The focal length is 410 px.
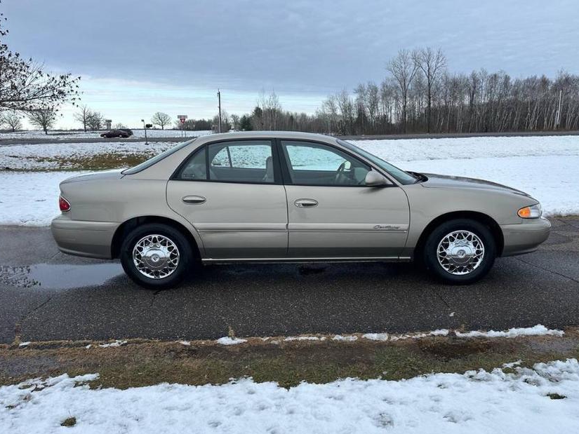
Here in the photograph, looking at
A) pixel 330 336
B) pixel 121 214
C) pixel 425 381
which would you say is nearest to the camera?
pixel 425 381

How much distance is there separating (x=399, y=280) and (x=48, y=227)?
6119 mm

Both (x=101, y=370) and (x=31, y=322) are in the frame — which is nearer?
(x=101, y=370)

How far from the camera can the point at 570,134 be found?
1290 inches

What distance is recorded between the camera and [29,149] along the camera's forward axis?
25841 mm

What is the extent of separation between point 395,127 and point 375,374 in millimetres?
71644

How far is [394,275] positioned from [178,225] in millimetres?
2476

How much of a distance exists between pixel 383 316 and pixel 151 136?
5437 cm

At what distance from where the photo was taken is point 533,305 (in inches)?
152

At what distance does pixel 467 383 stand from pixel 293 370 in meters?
1.12

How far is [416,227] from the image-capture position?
4.21m

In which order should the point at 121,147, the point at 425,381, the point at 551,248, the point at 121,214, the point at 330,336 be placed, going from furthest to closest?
1. the point at 121,147
2. the point at 551,248
3. the point at 121,214
4. the point at 330,336
5. the point at 425,381

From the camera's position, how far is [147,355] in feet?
10.1

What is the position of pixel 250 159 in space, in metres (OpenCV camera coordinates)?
(-0.41, -0.61, 4.37)

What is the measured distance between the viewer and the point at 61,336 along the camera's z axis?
3.44 meters

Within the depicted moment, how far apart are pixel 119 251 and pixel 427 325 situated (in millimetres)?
3142

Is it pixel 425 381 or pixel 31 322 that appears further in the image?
pixel 31 322

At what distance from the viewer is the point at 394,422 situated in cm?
221

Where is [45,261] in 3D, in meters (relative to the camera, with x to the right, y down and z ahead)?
(-3.19, 0.59, 5.45)

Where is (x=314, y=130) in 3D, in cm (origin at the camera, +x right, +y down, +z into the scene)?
(456, -1554, 7441)

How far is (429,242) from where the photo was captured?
4248 mm

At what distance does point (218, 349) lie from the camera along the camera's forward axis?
316 centimetres
